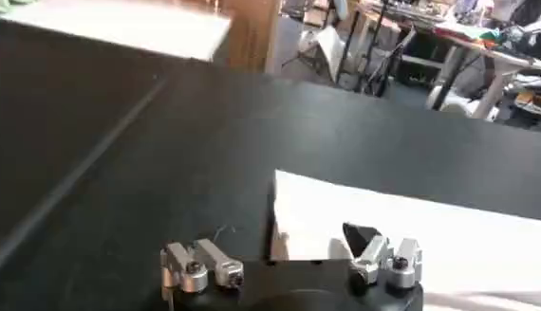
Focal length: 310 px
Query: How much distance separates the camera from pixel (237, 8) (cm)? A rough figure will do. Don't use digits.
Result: one hundred five centimetres
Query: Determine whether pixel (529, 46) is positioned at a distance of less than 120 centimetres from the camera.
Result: no
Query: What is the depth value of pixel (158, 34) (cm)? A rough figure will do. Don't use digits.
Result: sixty-eight centimetres
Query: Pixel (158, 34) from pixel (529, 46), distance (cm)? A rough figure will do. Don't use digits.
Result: three hundred twenty-two centimetres
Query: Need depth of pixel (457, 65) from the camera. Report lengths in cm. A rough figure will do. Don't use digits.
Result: two hundred thirty-seven centimetres
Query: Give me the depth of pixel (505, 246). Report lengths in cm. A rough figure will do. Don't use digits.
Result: twenty-eight centimetres
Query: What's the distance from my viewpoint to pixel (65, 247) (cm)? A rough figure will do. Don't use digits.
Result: twenty-one centimetres
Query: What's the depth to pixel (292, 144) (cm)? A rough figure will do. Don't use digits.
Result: thirty-nine centimetres
